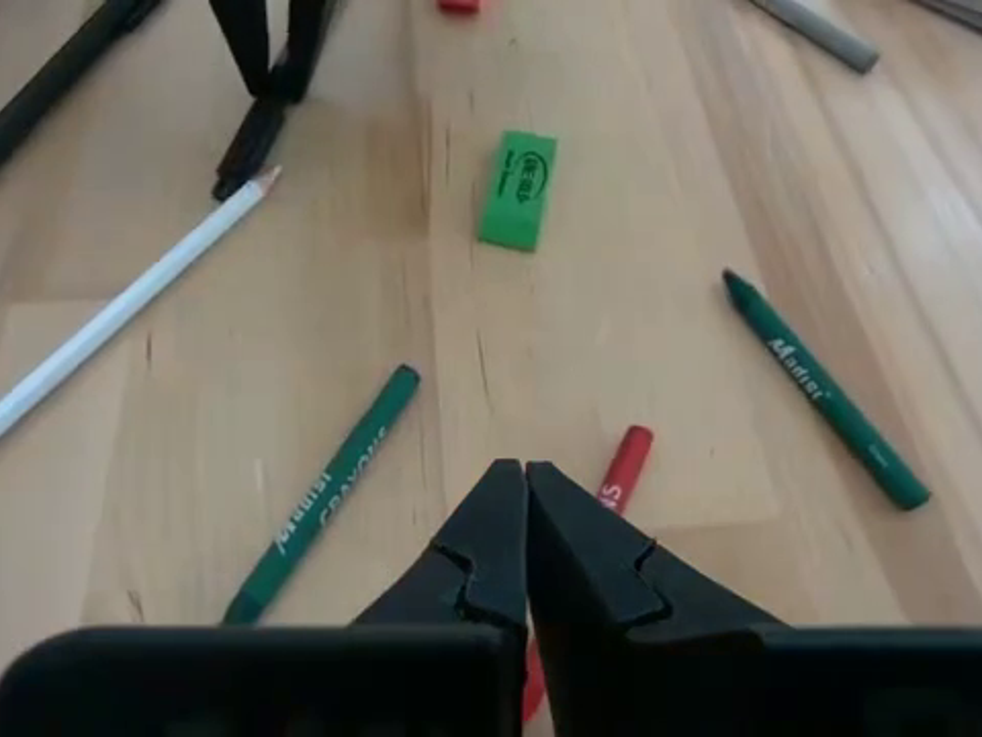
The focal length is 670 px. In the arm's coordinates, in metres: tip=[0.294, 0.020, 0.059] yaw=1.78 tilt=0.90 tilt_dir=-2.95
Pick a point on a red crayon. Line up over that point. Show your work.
Red crayon: pixel (637, 443)
Going straight down, the gripper lands at: (498, 586)
Gap right in the picture ≈ 0.039 m
Gap up in the picture ≈ 0.039 m
Picture right, in the arm's axes = (cos(yaw), sin(yaw)) = (cos(1.78), sin(1.78)) = (-0.208, 0.978)
Picture up, in the arm's axes = (-sin(yaw), cos(yaw)) = (-0.978, -0.208)
Move = gap right · picture right + gap up · picture up = 0.039 · (-0.208, 0.978) + 0.039 · (-0.978, -0.208) = (-0.046, 0.030) m
Goal = tip + move = (0.294, 0.020) + (-0.046, 0.030) = (0.248, 0.050) m
Distance to move = √((-0.046)² + 0.030²) = 0.055 m
Lined up before moving (within 0.02 m)? 0.055 ≥ 0.02, so no
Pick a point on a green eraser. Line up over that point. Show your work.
Green eraser: pixel (526, 152)
Going straight down, the gripper lands at: (498, 586)
Gap right in the picture ≈ 0.012 m
Gap up in the picture ≈ 0.149 m
Picture right, in the arm's axes = (cos(yaw), sin(yaw)) = (cos(1.78), sin(1.78)) = (-0.208, 0.978)
Picture up, in the arm's axes = (-sin(yaw), cos(yaw)) = (-0.978, -0.208)
Move = gap right · picture right + gap up · picture up = 0.012 · (-0.208, 0.978) + 0.149 · (-0.978, -0.208) = (-0.148, -0.019) m
Goal = tip + move = (0.294, 0.020) + (-0.148, -0.019) = (0.146, 0.001) m
Distance to move = √((-0.148)² + (-0.019)²) = 0.149 m
Lined up before moving (within 0.02 m)? 0.149 ≥ 0.02, so no
